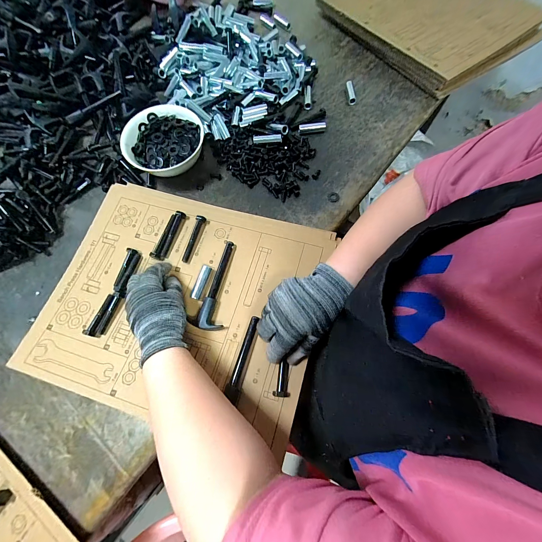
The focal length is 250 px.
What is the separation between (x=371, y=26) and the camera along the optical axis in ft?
1.796

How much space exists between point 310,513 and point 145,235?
0.392m

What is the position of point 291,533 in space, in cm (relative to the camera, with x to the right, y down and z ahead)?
(1.2, 15.6, 15.0)

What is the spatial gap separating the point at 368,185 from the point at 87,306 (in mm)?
487

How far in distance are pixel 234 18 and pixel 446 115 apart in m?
0.767

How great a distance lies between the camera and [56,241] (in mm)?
432

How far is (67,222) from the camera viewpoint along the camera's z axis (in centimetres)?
44.4

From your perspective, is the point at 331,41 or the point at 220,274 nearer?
the point at 220,274

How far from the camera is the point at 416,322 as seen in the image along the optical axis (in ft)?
0.615

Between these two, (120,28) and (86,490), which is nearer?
(86,490)

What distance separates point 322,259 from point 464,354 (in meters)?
0.232

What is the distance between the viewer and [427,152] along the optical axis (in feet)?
3.075

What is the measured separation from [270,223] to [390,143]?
287mm

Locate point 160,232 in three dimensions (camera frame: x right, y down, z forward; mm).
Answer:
(-176, -61, 400)

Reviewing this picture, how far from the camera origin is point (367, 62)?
0.560 m

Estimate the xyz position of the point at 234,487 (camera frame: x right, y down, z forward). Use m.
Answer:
(-0.027, 0.163, 0.189)

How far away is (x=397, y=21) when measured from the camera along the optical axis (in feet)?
1.793

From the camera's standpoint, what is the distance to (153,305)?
0.955 feet

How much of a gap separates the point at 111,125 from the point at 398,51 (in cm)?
61.1

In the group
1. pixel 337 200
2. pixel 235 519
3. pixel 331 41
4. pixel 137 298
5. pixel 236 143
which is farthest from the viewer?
pixel 331 41

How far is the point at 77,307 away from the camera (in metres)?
0.368

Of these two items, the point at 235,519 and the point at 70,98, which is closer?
the point at 235,519

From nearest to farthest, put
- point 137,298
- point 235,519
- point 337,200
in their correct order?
point 235,519 → point 137,298 → point 337,200
